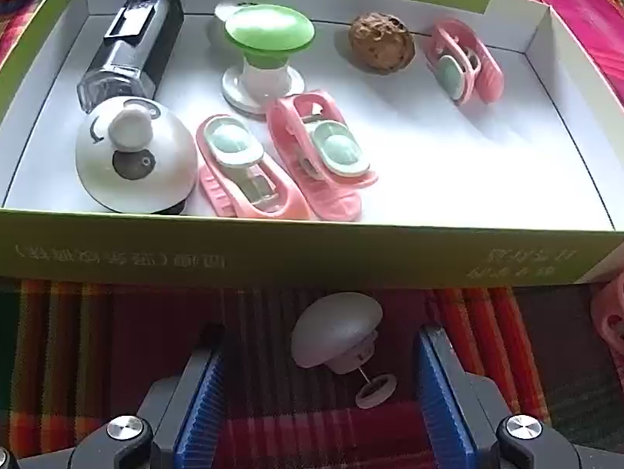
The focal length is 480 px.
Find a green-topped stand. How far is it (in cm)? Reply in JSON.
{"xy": [266, 42], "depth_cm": 15.6}
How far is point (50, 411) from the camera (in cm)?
10.6
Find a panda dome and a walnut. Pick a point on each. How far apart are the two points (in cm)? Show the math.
Panda dome: at (134, 158), depth ≈ 13.2 cm
Walnut: at (382, 42), depth ≈ 18.8 cm
Gap across the image ≈ 9.8 cm
Depth gap = 18.8 − 13.2 = 5.6 cm
Distance = √(gap across the image² + depth gap²) = √(9.8² + 5.6²) = 11.3 cm
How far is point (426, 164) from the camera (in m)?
0.18
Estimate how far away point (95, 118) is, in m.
0.13
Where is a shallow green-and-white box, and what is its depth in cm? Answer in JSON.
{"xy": [292, 258], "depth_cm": 12.2}
